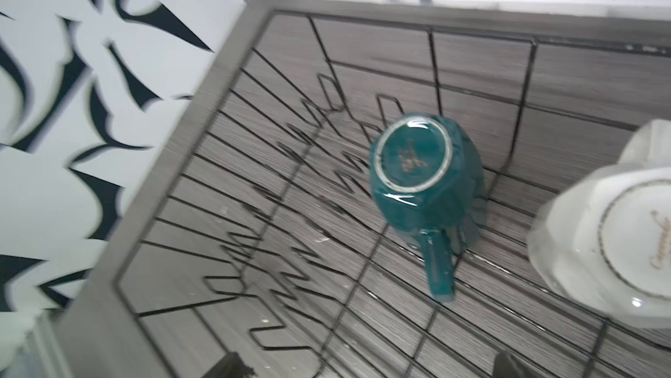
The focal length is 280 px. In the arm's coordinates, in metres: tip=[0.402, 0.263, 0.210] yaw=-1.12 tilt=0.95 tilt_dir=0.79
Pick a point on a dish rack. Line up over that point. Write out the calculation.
Dish rack: pixel (291, 172)
Where the gripper would land: (448, 346)
Error right in the image ≈ -0.193 m
Error up in the image ≈ 0.205 m
Image right, in the arm's axes = (cos(yaw), sin(yaw)) = (cos(-1.12), sin(-1.12)) = (0.436, -0.900)
Image up, in the arm's axes = (-sin(yaw), cos(yaw)) = (0.900, 0.436)
Move = error right × image right + error up × image up = -0.193 × (0.436, -0.900) + 0.205 × (0.900, 0.436) = (0.100, 0.263) m
Goal = tip + move = (0.402, 0.263) + (0.100, 0.263) = (0.502, 0.526) m
Length of the move = √(0.100² + 0.263²) = 0.281 m
Lined up before moving (within 0.02 m)? 0.281 ≥ 0.02, so no
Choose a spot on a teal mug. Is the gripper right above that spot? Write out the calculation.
Teal mug: pixel (419, 180)
Where the gripper would land: (448, 346)
Error right in the image ≈ 0.013 m (measured in the arm's xy plane; from this camera angle, the point appears left of the landing spot)
Error up in the image ≈ 0.086 m
Image right, in the arm's axes = (cos(yaw), sin(yaw)) = (cos(-1.12), sin(-1.12)) = (0.436, -0.900)
Image up, in the arm's axes = (-sin(yaw), cos(yaw)) = (0.900, 0.436)
Move = error right × image right + error up × image up = 0.013 × (0.436, -0.900) + 0.086 × (0.900, 0.436) = (0.083, 0.026) m
Goal = tip + move = (0.402, 0.263) + (0.083, 0.026) = (0.485, 0.289) m
Length of the move = √(0.083² + 0.026²) = 0.087 m
Lined up (within 0.02 m)? 0.087 ≥ 0.02, so no
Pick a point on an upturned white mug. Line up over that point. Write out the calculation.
Upturned white mug: pixel (651, 240)
Where the gripper would land: (448, 346)
Error right in the image ≈ 0.106 m
Error up in the image ≈ 0.043 m
Image right, in the arm's axes = (cos(yaw), sin(yaw)) = (cos(-1.12), sin(-1.12)) = (0.436, -0.900)
Image up, in the arm's axes = (-sin(yaw), cos(yaw)) = (0.900, 0.436)
Move = error right × image right + error up × image up = 0.106 × (0.436, -0.900) + 0.043 × (0.900, 0.436) = (0.085, -0.077) m
Goal = tip + move = (0.402, 0.263) + (0.085, -0.077) = (0.487, 0.186) m
Length of the move = √(0.085² + (-0.077)²) = 0.115 m
Lined up before moving (within 0.02 m)? 0.115 ≥ 0.02, so no
